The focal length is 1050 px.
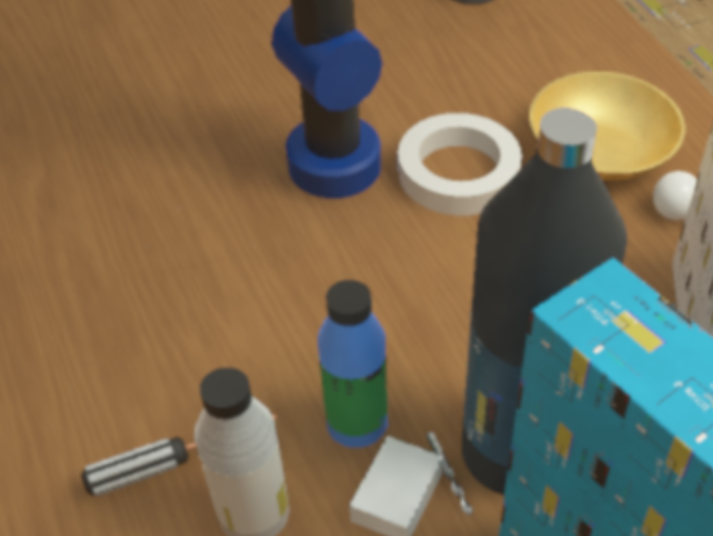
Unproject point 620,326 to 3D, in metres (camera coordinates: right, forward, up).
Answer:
(0.128, 0.496, -0.028)

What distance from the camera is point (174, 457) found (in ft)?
2.507

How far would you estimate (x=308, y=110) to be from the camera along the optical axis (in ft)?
3.011

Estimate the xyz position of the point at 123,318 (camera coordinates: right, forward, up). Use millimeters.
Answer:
(-189, 877, -42)

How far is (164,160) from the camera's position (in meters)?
1.005

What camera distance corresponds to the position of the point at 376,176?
0.972 meters

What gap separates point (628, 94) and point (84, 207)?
52.1cm

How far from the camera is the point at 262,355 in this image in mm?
846

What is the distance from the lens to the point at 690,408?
0.462 metres

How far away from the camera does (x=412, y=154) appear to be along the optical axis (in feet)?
3.168

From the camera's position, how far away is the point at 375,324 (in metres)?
0.708

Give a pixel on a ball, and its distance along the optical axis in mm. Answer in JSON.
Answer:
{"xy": [675, 195], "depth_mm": 903}
